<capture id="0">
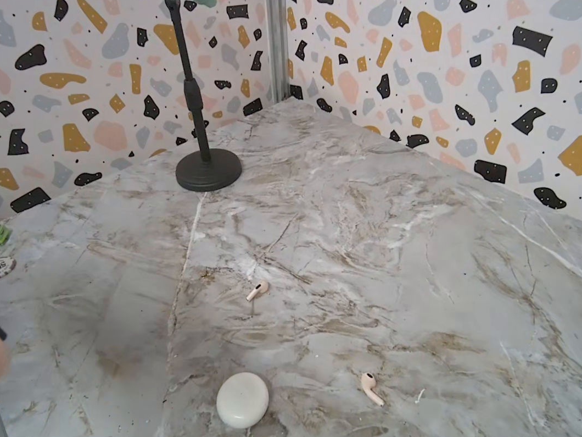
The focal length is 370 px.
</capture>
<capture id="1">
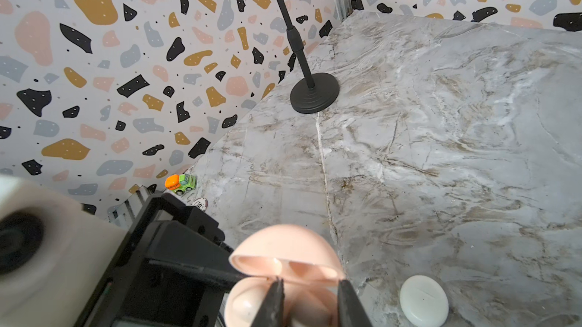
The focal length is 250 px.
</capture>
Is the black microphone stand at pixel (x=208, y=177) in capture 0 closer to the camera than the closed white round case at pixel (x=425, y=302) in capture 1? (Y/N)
N
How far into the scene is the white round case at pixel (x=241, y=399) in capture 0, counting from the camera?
0.350m
